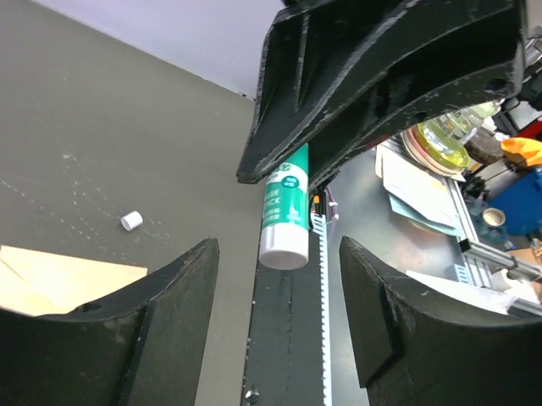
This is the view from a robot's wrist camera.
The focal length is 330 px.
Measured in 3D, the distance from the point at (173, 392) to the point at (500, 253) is 94.1 centimeters.
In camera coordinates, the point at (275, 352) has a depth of 45.0 centimeters.
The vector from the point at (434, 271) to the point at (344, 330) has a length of 30.1 centimeters.
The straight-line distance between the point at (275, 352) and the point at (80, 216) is 31.9 centimeters.
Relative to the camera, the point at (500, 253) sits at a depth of 82.0 centimeters.
